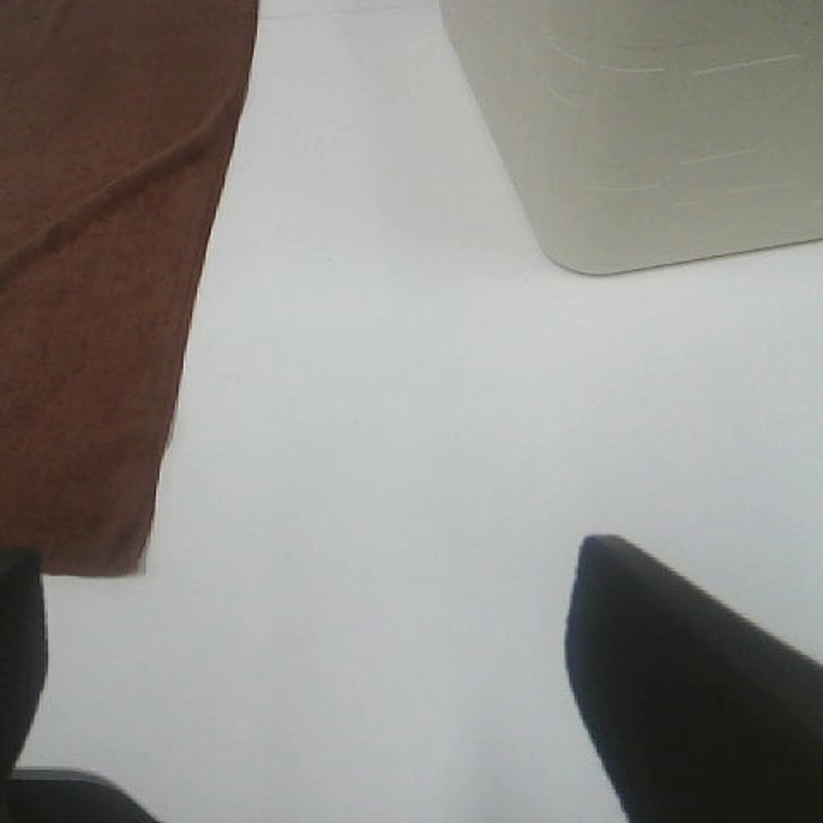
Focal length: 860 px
Q: To get my fingers lined up with the beige bin located at (x=667, y=129), which way and how far do I move sideways?
(A) left: 173 mm
(B) right: 173 mm
A: B
Q: How much do I need to move up or down, in my own frame, to center the gripper on the beige bin located at (x=667, y=129)?
(A) down: 39 mm
(B) up: 39 mm
A: B
Q: Is the beige bin located at (x=667, y=129) still farther away than 200 mm along the line the tool tip is pointing?
(A) No
(B) Yes
A: B
